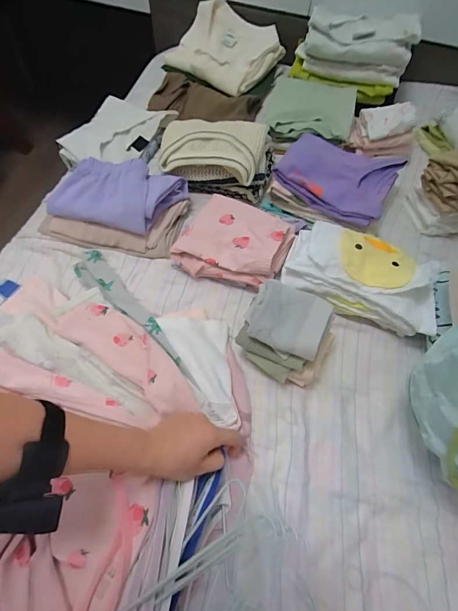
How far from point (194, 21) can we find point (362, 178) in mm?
634

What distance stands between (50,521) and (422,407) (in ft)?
1.322

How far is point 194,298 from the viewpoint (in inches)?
21.95

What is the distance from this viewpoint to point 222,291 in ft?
1.846

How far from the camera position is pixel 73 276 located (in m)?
0.581

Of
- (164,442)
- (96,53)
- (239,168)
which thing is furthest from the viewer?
(96,53)

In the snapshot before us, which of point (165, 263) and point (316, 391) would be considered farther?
point (165, 263)

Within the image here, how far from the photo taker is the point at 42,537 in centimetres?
37.7

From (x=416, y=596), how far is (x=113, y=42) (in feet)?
4.668

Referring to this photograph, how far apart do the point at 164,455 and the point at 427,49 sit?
99.5cm

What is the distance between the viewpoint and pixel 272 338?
1.404 ft

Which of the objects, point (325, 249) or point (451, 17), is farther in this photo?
point (451, 17)

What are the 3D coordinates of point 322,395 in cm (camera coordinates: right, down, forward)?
(13.6, 13.2, 47.7)

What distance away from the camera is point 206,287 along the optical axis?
0.568 metres

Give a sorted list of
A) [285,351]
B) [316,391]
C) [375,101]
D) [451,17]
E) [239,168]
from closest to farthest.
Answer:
[285,351]
[316,391]
[239,168]
[375,101]
[451,17]

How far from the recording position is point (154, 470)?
34.8 centimetres

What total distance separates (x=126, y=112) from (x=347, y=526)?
0.880m

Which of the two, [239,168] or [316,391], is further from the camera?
[239,168]

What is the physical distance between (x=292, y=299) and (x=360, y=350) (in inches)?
6.37

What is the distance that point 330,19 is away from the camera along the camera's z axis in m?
0.686

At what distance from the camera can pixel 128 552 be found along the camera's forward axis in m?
0.344

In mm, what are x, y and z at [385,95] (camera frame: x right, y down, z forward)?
(346, -465, 723)

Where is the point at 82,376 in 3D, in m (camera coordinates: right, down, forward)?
(-0.206, 0.100, 0.458)
